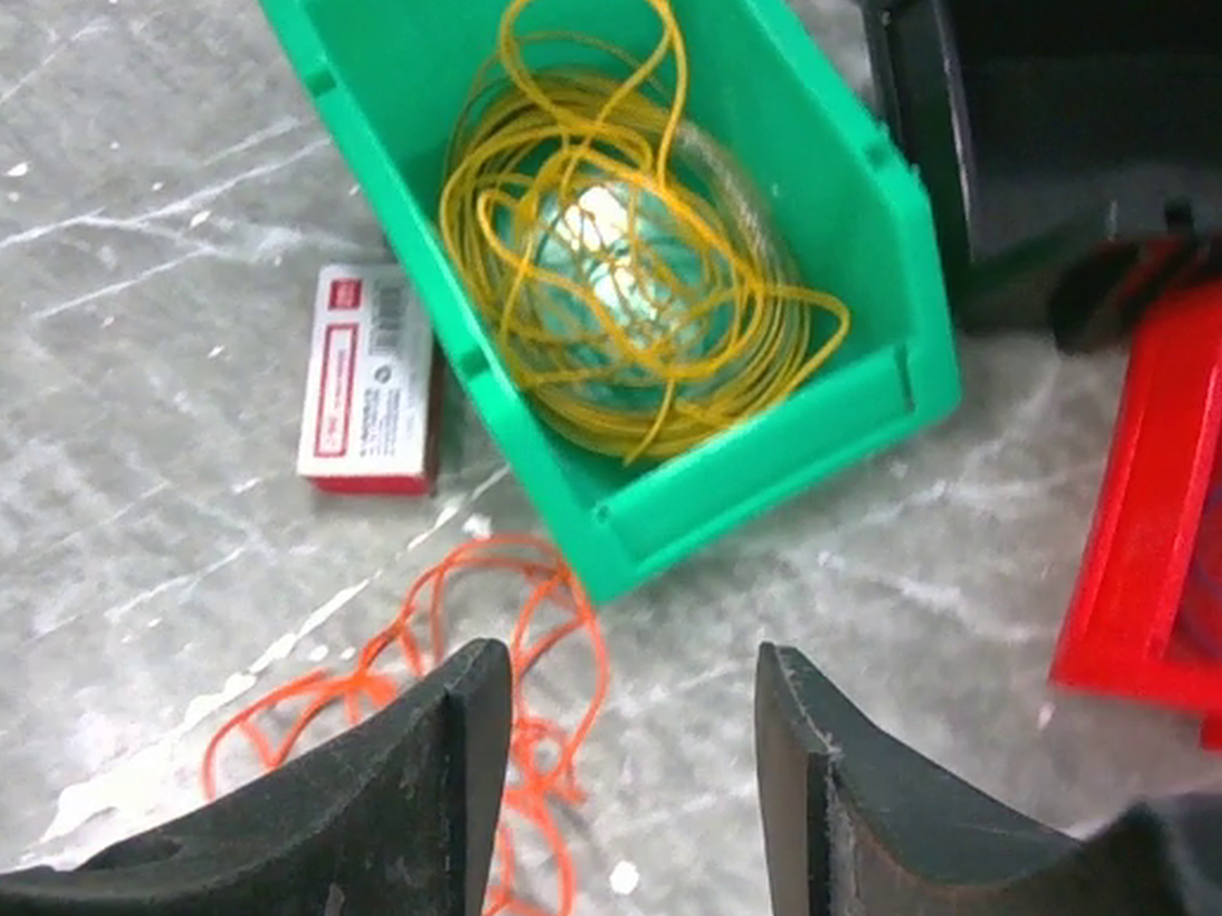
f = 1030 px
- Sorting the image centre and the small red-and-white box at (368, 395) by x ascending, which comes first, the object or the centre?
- the object
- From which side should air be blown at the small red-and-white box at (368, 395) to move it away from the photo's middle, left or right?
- right
